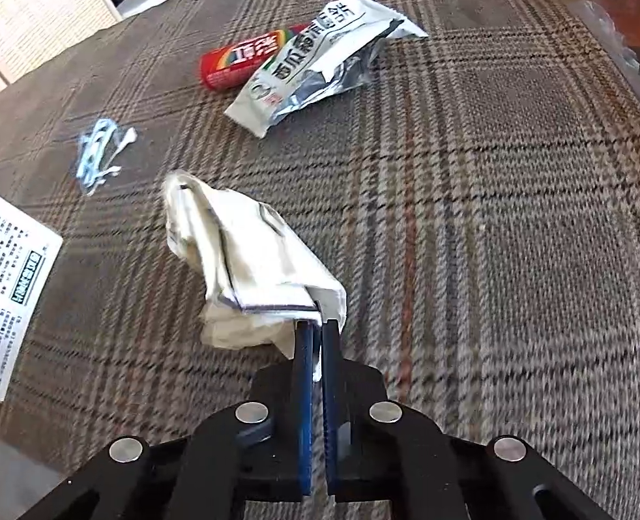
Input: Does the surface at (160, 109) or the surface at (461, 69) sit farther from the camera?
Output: The surface at (160, 109).
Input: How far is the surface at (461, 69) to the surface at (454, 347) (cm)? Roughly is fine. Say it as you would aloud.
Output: Sixteen centimetres.
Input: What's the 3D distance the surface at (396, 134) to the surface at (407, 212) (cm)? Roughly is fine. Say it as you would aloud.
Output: Five centimetres.
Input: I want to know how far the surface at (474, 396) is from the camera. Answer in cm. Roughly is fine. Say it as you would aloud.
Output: Twelve centimetres.
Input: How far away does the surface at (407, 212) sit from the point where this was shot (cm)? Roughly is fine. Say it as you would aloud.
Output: Seventeen centimetres.
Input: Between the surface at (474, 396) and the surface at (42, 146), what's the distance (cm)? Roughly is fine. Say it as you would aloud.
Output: Forty-two centimetres.
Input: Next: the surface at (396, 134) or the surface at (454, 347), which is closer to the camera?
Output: The surface at (454, 347).
